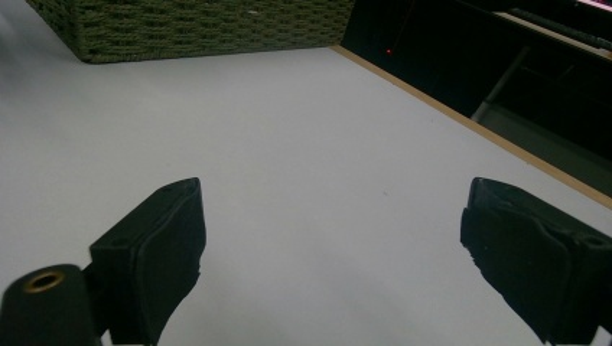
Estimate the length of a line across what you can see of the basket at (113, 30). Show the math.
True span: about 36.6 cm
Opposite edges: (55, 31), (342, 31)
Apparent span = 342 - 55 = 287 px
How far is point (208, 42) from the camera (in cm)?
34.5
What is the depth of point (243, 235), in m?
0.185
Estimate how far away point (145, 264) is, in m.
0.061
